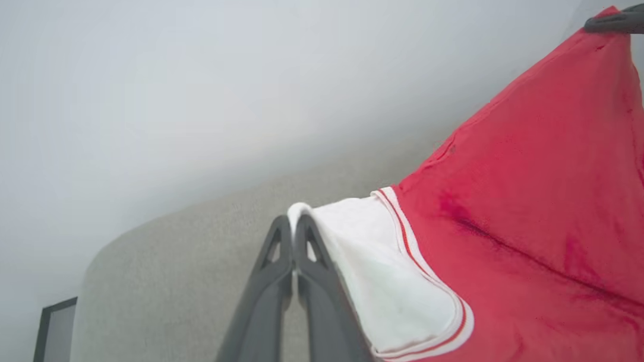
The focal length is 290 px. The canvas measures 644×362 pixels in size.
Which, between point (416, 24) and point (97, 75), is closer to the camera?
point (97, 75)

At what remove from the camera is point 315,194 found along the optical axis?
397 millimetres

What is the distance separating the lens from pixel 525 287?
32.5 cm

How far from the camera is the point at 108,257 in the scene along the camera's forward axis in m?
0.368

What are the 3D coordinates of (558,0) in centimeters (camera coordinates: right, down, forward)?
(42.6, -32.5, 52.8)

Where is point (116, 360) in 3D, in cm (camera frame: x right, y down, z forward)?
(-21.7, 19.2, 28.9)

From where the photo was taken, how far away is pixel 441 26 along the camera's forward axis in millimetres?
481

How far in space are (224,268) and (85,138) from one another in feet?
0.973

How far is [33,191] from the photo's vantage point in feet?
1.408

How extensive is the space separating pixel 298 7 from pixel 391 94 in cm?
24.9

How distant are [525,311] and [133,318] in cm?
41.6

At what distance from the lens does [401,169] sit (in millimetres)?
414

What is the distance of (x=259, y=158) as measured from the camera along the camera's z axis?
1.820 feet

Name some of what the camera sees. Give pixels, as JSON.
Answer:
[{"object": "garment", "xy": [543, 219]}, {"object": "dark-framed panel", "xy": [53, 340]}]

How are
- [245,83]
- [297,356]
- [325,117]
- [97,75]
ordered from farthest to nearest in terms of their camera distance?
[325,117] > [245,83] > [97,75] > [297,356]

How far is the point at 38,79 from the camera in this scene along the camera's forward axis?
32.3 centimetres

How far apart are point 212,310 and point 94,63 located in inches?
13.09

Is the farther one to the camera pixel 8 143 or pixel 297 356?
pixel 8 143
